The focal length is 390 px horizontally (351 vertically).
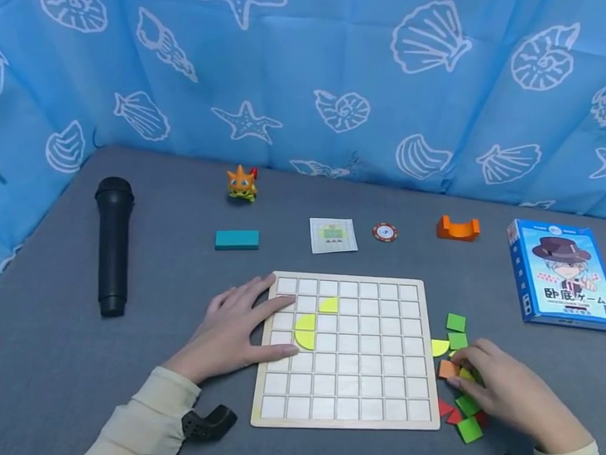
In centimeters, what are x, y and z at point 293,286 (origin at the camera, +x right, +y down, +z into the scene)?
(-1.2, 9.3, 56.2)

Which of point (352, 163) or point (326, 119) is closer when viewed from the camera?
point (326, 119)

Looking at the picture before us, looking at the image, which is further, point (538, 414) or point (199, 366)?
point (199, 366)

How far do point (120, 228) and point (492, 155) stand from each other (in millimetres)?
574

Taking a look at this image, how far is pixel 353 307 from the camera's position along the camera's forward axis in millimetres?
541

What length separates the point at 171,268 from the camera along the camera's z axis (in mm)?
589

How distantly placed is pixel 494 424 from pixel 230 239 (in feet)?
1.469

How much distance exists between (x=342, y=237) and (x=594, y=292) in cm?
38.4

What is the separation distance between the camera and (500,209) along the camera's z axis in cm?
67.4

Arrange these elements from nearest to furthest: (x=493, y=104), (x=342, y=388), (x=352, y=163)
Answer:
(x=342, y=388)
(x=493, y=104)
(x=352, y=163)

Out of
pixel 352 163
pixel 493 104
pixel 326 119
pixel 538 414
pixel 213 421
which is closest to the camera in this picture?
pixel 538 414

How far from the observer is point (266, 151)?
27.40 inches

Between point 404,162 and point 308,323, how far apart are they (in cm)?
32.8

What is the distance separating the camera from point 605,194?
61.3 cm

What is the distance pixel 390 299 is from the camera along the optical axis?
550mm

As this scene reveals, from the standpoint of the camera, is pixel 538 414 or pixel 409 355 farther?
pixel 409 355

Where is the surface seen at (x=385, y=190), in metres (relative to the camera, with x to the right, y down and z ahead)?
(0.149, -0.075, 0.696)

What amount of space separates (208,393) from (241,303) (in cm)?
12.1

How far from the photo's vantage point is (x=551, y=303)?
1.678 ft

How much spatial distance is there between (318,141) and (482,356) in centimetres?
43.3

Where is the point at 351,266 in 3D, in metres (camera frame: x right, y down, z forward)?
(0.074, 0.066, 0.588)

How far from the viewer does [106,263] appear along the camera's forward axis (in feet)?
1.847

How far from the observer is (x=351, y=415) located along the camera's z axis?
0.449 metres
